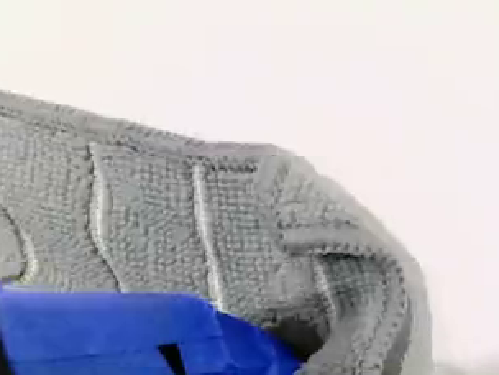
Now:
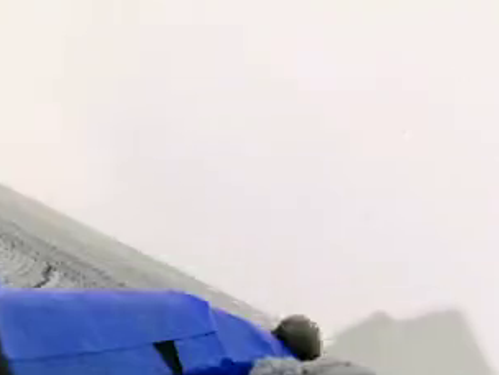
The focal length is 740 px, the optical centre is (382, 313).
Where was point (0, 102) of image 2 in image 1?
out of view
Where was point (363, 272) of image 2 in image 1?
[247, 74]
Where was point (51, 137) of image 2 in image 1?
out of view
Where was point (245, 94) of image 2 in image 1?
out of view
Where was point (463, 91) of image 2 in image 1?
out of view
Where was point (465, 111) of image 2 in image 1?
out of view
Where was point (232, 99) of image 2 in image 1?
out of view
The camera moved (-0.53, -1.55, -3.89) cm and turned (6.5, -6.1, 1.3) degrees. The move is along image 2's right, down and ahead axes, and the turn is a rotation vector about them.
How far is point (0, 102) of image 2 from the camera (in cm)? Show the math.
Match in image 1: out of view, so can't triangulate
Depth: about 18.6 cm
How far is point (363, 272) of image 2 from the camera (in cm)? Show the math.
Match in image 1: (247, 74)
Lens distortion: small
With the camera's turn undone = (247, 74) rotated by (-6.5, 6.1, -1.3) degrees = (326, 169)
Parallax in y = 169 - 272 = -103 px
Pixels from centre = 169 - 313 = -144 px
Depth = (focal length * move down - pixels from centre * move ahead) / parallax = (740 * (-1.55) - (-144) * (-3.89)) / (-103) = (-1147 - 560.16) / (-103) = -1707.16 / (-103) = 16.6 cm
